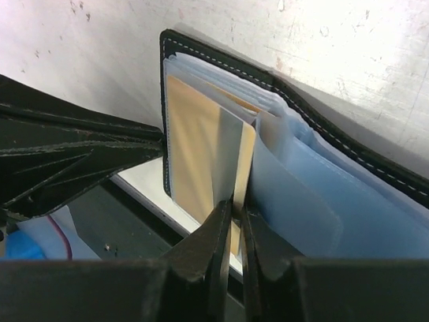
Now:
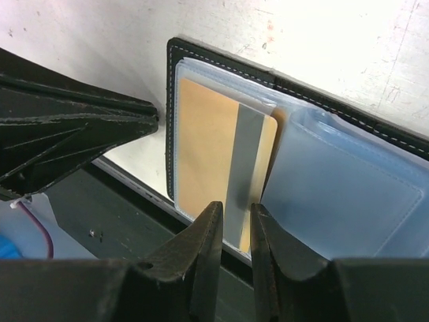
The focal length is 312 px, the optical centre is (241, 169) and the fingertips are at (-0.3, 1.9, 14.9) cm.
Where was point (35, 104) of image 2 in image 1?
[40, 133]
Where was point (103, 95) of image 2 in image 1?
[109, 122]
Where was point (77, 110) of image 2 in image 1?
[82, 138]
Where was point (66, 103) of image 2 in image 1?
[71, 131]
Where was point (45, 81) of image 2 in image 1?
[51, 110]
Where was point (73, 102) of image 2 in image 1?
[78, 130]
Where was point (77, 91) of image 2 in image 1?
[83, 118]
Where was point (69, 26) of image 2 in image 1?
[87, 51]
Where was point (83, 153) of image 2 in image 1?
[90, 177]
